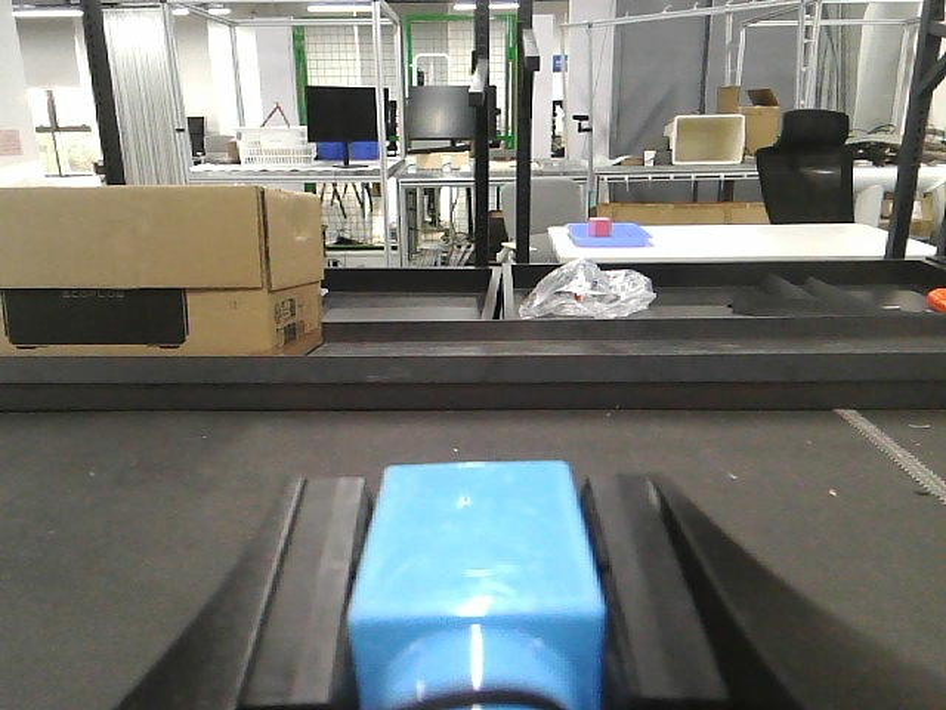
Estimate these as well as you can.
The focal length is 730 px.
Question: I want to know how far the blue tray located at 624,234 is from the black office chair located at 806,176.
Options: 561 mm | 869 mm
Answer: 869 mm

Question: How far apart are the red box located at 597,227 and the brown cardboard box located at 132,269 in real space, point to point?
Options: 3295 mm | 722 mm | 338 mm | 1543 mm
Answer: 1543 mm

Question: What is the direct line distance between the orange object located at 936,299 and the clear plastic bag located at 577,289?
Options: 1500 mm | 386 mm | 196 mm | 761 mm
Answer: 761 mm

